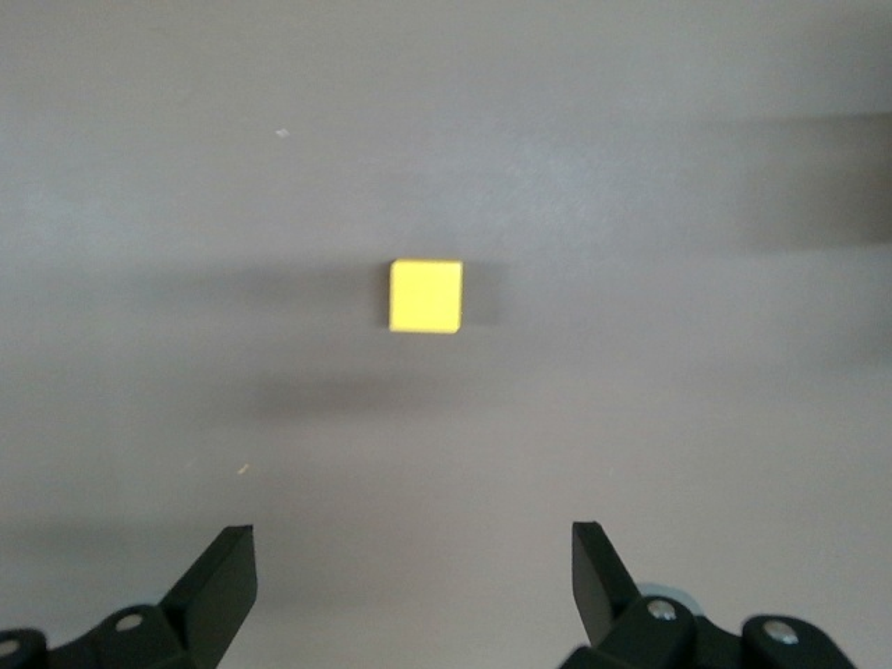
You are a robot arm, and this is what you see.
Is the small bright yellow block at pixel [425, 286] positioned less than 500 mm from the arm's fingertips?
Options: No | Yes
Yes
